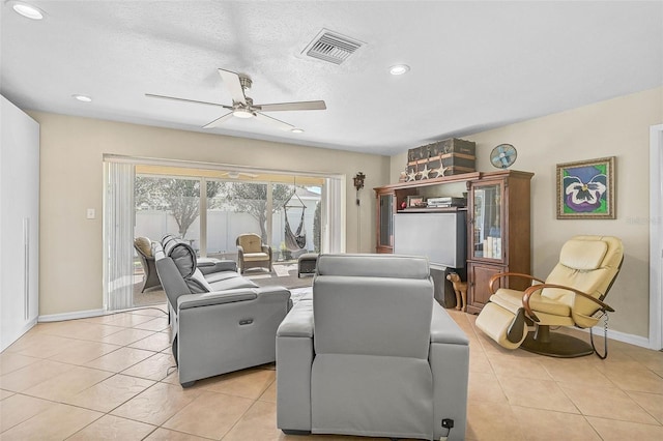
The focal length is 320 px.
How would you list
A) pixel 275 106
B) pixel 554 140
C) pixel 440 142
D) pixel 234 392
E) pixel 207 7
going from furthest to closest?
pixel 440 142
pixel 554 140
pixel 275 106
pixel 234 392
pixel 207 7

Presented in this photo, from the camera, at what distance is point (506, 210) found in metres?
3.59

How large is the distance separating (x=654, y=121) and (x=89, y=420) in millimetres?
4800

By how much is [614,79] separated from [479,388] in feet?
8.90

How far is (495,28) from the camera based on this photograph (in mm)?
1968

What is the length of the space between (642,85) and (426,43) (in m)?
2.17

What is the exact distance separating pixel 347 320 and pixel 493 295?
2.24m

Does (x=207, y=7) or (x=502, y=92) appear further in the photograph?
(x=502, y=92)

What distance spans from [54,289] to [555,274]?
210 inches

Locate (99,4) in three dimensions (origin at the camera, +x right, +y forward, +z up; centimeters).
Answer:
(-127, 178, 118)

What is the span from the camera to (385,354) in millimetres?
1602

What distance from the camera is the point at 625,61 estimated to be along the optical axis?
2393 millimetres

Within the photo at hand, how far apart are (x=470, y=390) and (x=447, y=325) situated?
81 cm

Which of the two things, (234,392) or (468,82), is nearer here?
(234,392)

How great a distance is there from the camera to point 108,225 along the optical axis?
3.98 m

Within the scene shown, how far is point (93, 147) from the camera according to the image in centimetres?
383

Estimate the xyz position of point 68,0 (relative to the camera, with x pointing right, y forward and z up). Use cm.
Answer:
(-142, 176, 119)

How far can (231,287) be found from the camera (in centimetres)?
312

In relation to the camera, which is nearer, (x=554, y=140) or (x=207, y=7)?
(x=207, y=7)

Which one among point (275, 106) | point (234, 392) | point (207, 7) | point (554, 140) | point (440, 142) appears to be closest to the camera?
point (207, 7)

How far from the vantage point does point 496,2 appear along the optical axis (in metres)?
1.74

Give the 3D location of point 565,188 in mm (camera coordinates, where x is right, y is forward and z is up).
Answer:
(2494, 3465, 337)

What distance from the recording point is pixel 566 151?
3467mm
